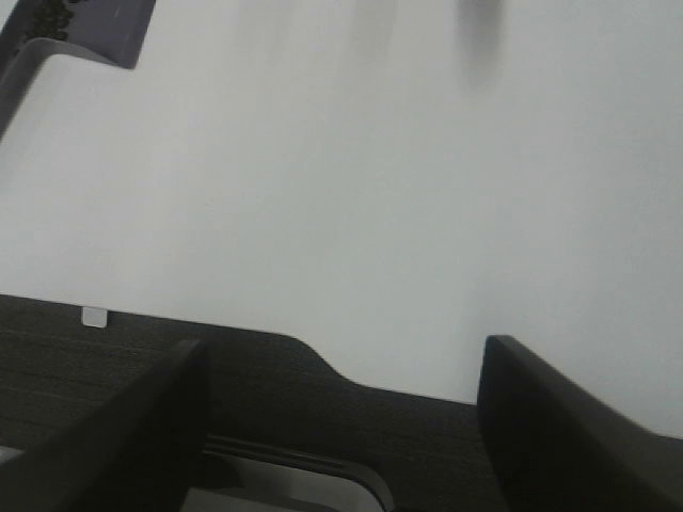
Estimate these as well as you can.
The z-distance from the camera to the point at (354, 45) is 16.5 inches.
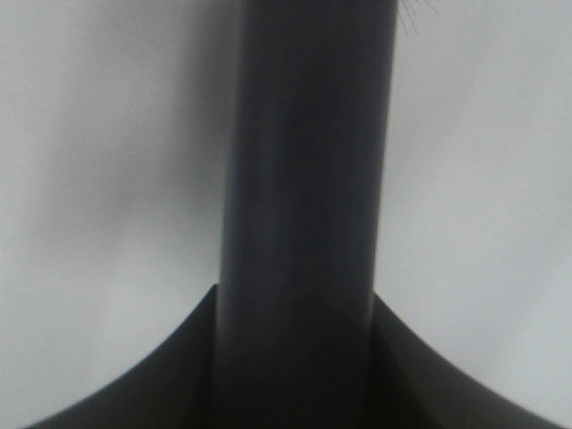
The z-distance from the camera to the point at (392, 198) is 9.0 inches.
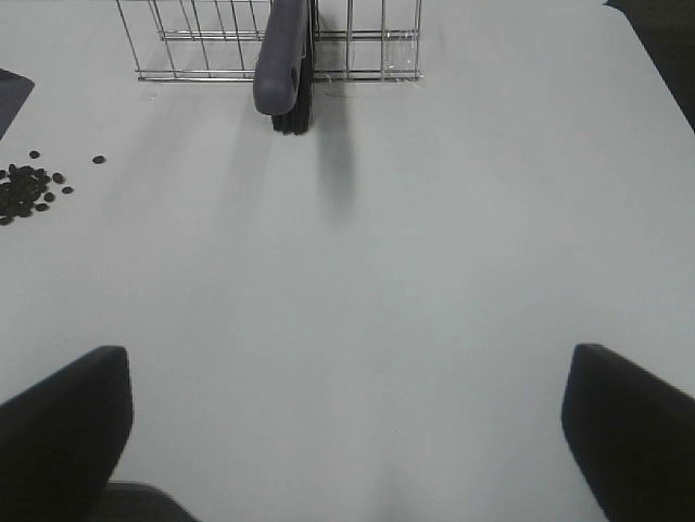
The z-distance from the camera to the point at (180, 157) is 20.0 inches.
